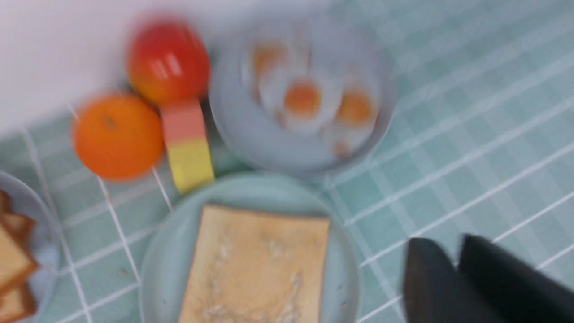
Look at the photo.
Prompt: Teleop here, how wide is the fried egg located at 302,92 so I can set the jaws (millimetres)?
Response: My estimate is 88 millimetres.

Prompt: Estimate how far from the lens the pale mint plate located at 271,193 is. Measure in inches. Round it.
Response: Around 15 inches.

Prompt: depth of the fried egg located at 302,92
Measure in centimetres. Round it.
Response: The camera is 44 centimetres from the fried egg located at 302,92.

